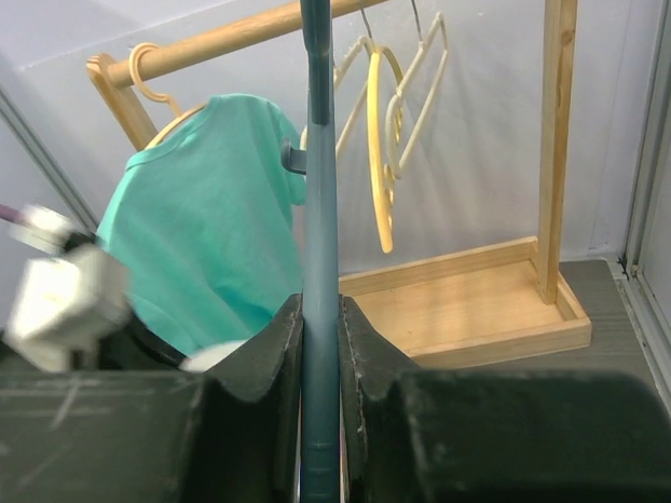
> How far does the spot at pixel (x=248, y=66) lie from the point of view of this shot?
~74.4 centimeters.
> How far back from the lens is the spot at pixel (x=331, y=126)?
~15.1 centimeters.
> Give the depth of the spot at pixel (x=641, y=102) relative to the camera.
~65.3 centimeters.
